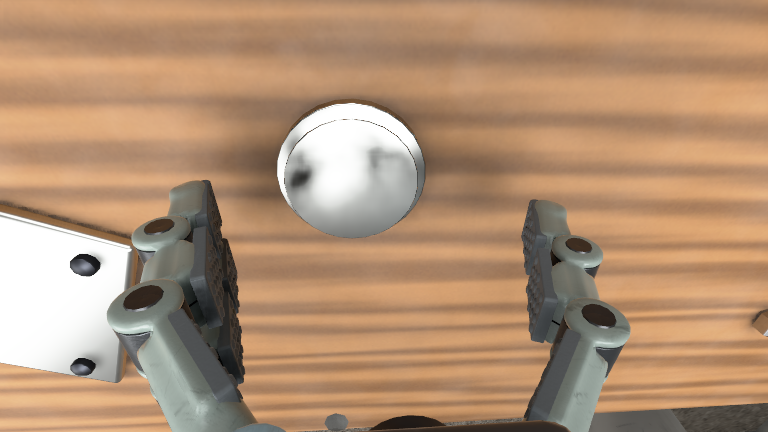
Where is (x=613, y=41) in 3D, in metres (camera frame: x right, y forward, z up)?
(0.092, 0.147, 0.070)

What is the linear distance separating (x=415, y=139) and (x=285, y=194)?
0.212 ft

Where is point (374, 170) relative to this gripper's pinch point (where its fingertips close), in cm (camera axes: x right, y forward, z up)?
(-0.2, 1.2, 2.3)

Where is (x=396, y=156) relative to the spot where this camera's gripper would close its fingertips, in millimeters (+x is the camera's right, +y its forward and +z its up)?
(8, 9, 28)

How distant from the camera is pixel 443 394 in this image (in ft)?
0.907

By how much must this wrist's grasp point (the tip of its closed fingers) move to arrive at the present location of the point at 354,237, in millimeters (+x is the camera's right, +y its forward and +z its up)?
(-12, 31, -7)

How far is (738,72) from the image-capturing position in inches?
6.16

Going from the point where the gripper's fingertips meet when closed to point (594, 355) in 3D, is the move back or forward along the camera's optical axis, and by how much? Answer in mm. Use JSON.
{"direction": "back", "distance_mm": 59}

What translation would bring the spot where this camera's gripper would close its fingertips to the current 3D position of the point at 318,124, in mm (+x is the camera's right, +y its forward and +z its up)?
(-25, 6, 41)

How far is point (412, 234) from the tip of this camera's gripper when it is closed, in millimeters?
51

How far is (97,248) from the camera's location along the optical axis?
178mm

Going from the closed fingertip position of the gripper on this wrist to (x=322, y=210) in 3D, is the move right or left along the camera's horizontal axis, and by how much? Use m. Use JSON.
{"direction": "left", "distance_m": 0.026}

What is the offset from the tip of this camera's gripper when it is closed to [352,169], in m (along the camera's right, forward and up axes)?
(-0.011, 0.011, 0.023)

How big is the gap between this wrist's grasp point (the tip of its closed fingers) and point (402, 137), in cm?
4.0

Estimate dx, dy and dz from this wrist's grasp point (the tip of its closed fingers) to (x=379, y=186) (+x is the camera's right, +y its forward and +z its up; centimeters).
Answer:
(0.1, 1.6, 1.6)

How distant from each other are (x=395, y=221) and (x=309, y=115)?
0.061 meters

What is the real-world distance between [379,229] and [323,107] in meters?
0.061

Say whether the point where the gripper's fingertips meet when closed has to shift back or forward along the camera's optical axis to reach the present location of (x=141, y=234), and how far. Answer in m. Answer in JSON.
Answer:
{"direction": "back", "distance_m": 0.044}

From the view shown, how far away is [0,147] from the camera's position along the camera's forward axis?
0.156 meters

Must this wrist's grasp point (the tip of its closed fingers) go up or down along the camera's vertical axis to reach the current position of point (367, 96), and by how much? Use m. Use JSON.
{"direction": "up", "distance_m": 0.053}
